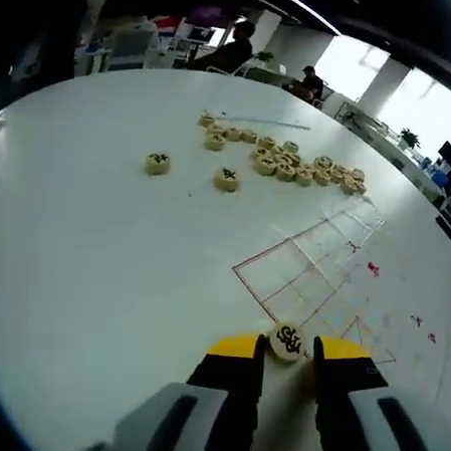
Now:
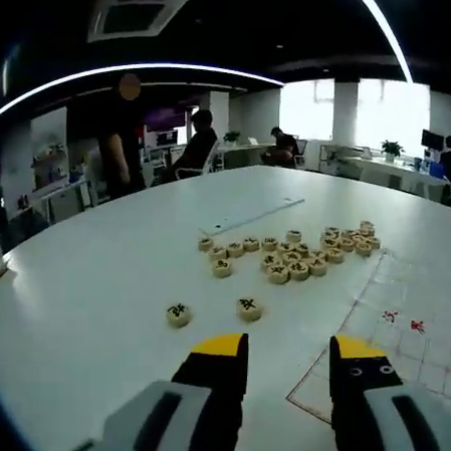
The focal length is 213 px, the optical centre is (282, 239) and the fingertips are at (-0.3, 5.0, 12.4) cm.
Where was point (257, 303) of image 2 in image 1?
[237, 177]
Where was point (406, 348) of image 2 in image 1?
[356, 279]
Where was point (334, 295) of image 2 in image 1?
[309, 206]
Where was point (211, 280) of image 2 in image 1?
[201, 148]
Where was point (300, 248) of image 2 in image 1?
[293, 157]
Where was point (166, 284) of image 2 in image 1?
[158, 138]
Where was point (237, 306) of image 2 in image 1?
[217, 173]
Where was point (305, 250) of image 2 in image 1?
[297, 160]
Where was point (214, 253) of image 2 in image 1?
[213, 129]
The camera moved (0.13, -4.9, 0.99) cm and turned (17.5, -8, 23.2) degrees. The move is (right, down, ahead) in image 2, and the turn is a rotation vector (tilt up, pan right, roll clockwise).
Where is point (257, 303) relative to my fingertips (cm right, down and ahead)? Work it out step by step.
In image 1: (237, 177)
Lens distortion: too large to triangulate
Depth ≈ 21.1 cm
Right of the camera ≈ -2.6 cm
Down from the camera ≈ 6.6 cm
Offset = (right, down, depth) − fingertips = (-2.6, 6.6, 21.1) − (-0.3, 5.0, 12.4) = (-2.3, 1.6, 8.7) cm
Between the fingers? no
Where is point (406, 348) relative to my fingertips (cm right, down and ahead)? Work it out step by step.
In image 1: (356, 279)
Lens distortion: too large to triangulate
Depth ≈ 16.4 cm
Right of the camera ≈ 12.2 cm
Down from the camera ≈ 10.7 cm
Offset = (right, down, depth) − fingertips = (12.2, 10.7, 16.4) − (-0.3, 5.0, 12.4) = (12.5, 5.7, 4.0) cm
Between the fingers? no
